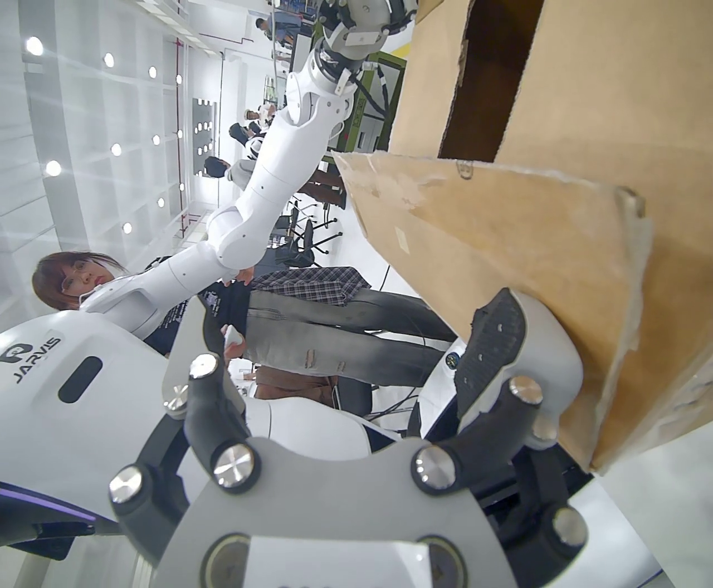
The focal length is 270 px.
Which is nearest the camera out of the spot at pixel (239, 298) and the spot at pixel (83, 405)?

The nearer one is the spot at pixel (83, 405).

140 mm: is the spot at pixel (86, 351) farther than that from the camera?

Yes

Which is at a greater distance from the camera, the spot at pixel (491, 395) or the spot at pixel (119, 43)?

The spot at pixel (119, 43) lies farther out.

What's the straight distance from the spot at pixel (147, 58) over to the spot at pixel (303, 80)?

It's about 7005 mm.

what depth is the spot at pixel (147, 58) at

About 4684 mm from the camera.

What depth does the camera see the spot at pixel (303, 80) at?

The camera is 376 mm from the spot at pixel (303, 80).

